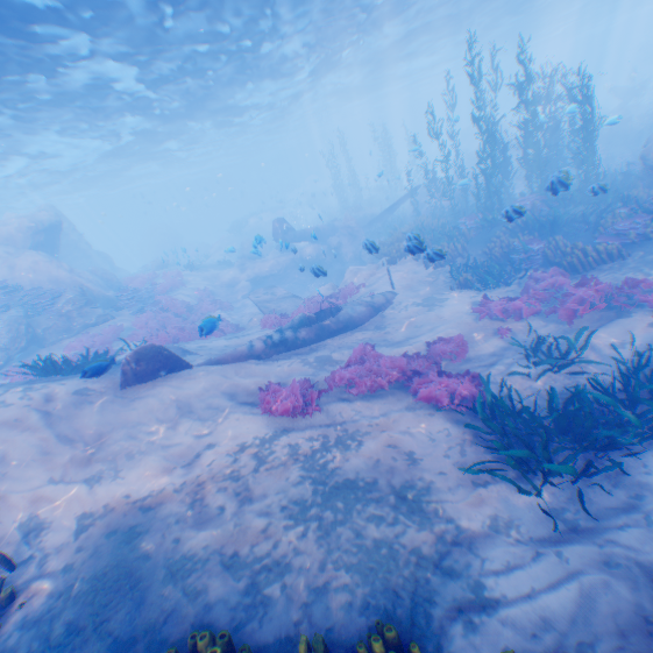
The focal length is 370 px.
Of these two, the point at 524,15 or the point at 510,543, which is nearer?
the point at 510,543

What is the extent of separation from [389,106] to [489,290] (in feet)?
223

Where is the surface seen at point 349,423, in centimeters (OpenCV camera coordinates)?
(48, 205, 814)

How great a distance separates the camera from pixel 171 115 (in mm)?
27017

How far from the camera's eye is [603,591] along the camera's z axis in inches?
182

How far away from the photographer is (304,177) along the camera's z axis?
62.6m

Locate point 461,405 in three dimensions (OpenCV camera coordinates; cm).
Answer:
(283, 164, 806)

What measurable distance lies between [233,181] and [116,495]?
6744cm

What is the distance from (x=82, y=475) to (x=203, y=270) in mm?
24121

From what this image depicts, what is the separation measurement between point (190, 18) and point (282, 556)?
18885 mm

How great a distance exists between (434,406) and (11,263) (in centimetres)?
2396

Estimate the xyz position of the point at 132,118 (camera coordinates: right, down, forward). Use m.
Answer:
(-13.39, -14.36, 24.40)

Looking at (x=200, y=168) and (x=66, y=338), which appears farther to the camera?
(x=200, y=168)

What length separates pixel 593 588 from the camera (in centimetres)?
470

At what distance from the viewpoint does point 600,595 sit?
4578 mm

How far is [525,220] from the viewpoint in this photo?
14296 millimetres

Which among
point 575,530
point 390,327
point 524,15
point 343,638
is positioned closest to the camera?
point 343,638

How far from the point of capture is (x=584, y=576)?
4.86 m

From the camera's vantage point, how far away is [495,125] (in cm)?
1930

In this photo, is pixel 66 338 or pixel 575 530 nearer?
pixel 575 530

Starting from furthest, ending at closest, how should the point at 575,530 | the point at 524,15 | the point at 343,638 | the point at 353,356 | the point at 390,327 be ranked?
the point at 524,15
the point at 390,327
the point at 353,356
the point at 575,530
the point at 343,638

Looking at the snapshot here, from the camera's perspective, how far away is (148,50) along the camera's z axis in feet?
52.1

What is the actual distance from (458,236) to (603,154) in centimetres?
1561
